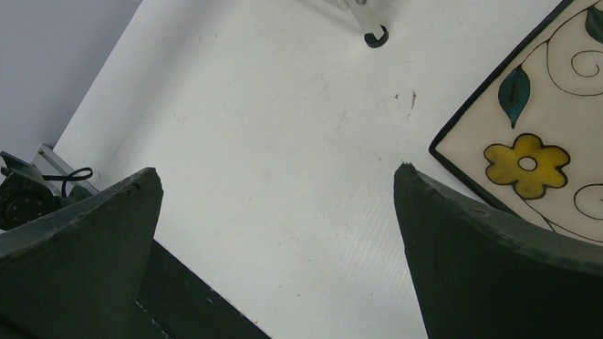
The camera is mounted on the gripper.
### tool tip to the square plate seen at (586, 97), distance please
9.2 in

